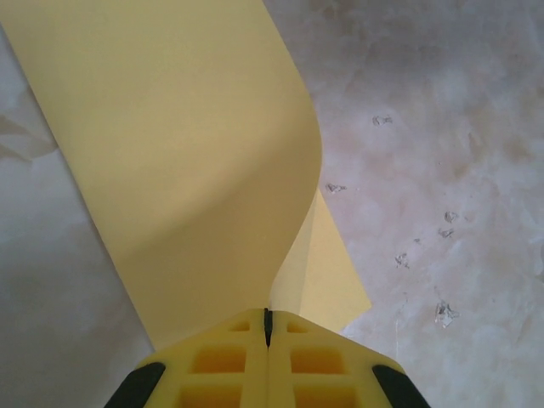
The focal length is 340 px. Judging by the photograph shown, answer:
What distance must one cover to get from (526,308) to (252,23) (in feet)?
0.781

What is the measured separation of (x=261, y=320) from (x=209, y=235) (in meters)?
0.067

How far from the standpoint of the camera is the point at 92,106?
134 mm

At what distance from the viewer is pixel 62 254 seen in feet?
0.402

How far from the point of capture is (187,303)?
0.136 meters

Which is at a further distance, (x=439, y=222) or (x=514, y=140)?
(x=514, y=140)

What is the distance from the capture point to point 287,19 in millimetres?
177

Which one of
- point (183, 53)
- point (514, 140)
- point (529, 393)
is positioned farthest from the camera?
point (514, 140)

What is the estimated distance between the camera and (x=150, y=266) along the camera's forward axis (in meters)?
0.133

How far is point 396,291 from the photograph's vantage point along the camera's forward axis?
0.176 meters

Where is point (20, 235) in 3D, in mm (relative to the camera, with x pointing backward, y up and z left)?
(-119, -10, 88)

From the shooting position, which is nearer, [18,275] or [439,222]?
[18,275]

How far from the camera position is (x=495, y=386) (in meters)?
0.191

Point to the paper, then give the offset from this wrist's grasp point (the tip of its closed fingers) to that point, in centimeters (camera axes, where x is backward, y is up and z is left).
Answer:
(195,153), offset (-5.3, 5.8, 3.2)

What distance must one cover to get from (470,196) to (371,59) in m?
0.105

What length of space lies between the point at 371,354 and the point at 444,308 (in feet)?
0.475

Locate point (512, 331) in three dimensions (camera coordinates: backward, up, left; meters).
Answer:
(-0.204, -0.076, -0.151)

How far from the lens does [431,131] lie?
0.669 feet
